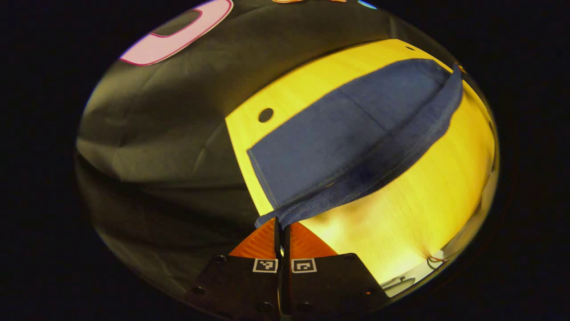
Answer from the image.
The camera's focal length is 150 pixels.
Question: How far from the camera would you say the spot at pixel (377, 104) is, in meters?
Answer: It's about 0.255 m away.

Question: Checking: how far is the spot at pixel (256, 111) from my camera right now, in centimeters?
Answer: Its depth is about 39.3 cm.

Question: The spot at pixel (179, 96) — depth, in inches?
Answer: About 10.9 in.

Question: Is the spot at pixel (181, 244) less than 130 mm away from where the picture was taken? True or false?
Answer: False.

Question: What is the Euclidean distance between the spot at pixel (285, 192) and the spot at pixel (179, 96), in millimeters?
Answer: 411 mm

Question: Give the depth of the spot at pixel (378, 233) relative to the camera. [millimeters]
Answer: It's roughly 188 mm from the lens.

